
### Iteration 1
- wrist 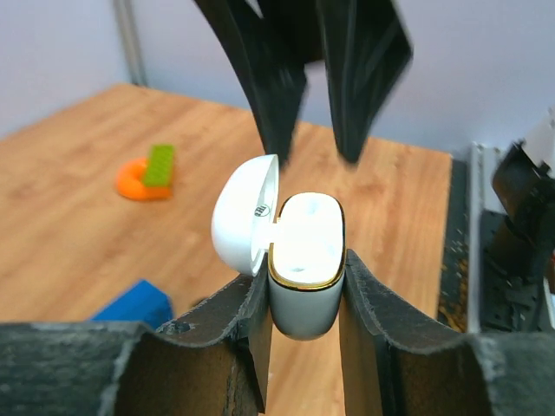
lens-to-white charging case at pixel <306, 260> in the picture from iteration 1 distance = 0.108 m
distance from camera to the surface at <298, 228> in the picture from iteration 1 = 0.120 m

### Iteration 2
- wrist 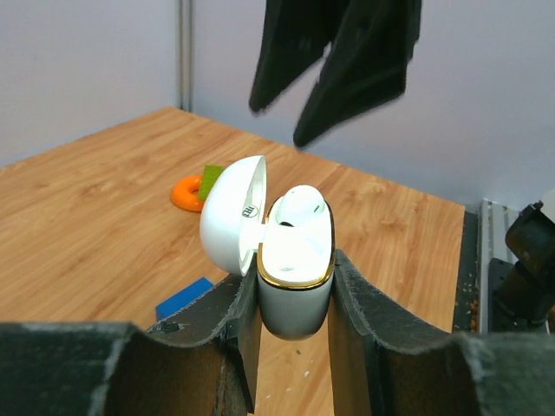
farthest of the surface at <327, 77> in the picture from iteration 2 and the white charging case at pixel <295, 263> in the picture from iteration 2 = The surface at <327, 77> in the picture from iteration 2
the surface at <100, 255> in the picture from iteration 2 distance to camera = 0.484 m

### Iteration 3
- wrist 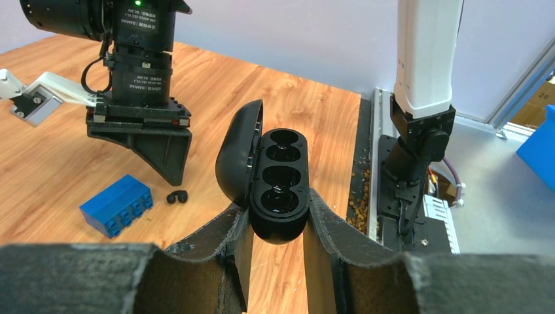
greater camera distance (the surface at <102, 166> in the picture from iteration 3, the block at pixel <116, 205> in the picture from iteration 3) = The surface at <102, 166> in the picture from iteration 3
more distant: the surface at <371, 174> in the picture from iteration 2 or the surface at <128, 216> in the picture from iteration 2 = The surface at <371, 174> in the picture from iteration 2
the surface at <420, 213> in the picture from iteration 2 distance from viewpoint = 0.666 m
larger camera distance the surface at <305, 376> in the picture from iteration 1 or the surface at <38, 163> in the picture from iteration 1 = The surface at <38, 163> in the picture from iteration 1
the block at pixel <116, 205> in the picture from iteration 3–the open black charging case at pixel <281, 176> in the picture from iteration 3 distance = 0.276 m
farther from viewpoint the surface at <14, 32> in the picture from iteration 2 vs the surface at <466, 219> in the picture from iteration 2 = The surface at <466, 219> in the picture from iteration 2
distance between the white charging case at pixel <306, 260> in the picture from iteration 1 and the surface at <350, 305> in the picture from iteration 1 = 0.018 m
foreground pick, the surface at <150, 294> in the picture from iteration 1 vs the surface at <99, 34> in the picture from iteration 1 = The surface at <150, 294> in the picture from iteration 1
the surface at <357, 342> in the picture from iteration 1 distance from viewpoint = 0.092 m
